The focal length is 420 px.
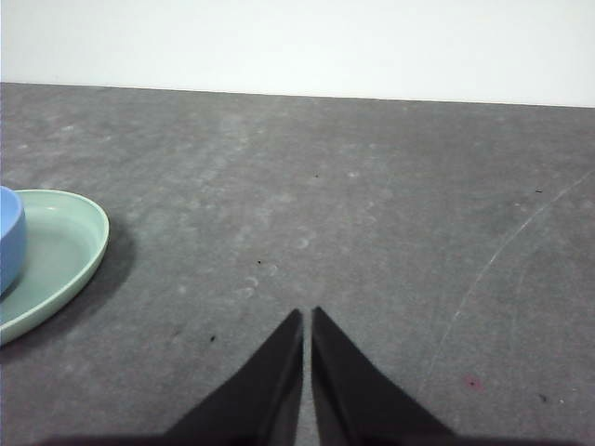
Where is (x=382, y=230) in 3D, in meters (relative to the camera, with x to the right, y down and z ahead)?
(0.069, 0.008, 0.370)

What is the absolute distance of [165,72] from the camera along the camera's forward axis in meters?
0.710

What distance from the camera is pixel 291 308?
0.287 meters

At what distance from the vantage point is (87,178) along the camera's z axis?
1.500ft

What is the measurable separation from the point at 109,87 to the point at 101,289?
0.552 meters

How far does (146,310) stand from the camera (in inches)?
11.37

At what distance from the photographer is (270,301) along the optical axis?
0.292 metres

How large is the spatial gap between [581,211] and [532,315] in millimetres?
169

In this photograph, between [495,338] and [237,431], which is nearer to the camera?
[237,431]

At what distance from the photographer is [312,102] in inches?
26.24

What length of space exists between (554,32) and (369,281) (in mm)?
514

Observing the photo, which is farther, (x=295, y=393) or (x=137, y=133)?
(x=137, y=133)

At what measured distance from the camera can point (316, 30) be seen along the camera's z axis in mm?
638

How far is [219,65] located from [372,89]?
0.252m

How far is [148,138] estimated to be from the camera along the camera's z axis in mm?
550

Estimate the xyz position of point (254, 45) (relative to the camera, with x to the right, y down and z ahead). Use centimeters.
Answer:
(-8.0, -27.8, 66.5)

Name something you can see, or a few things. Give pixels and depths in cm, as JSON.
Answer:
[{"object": "bowl", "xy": [10, 238], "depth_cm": 26.7}, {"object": "tabletop", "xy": [371, 203], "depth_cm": 40.9}]
